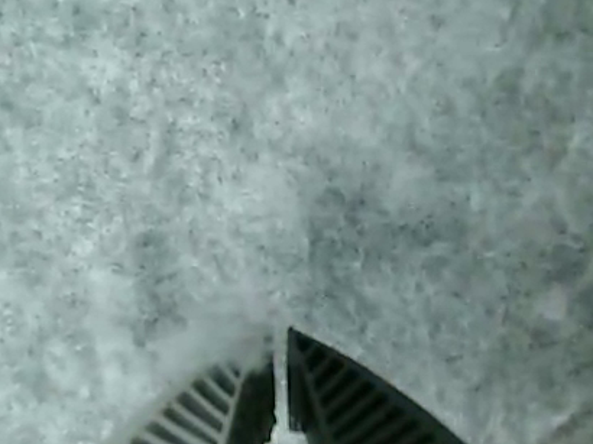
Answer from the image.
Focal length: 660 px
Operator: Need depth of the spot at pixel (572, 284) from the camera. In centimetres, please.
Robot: Approximately 13.1 centimeters.
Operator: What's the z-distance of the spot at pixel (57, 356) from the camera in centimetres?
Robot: It's 13.5 centimeters away.
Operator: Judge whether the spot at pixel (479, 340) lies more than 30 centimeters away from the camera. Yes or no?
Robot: No
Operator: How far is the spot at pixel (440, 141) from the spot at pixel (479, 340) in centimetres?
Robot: I'd say 4.2 centimeters.
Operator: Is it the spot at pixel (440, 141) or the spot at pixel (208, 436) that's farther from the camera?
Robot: The spot at pixel (440, 141) is further.
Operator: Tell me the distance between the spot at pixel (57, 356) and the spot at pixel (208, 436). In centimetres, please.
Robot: It's about 5.2 centimeters.
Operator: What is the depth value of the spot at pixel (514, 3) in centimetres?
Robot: Roughly 12.5 centimeters from the viewpoint.
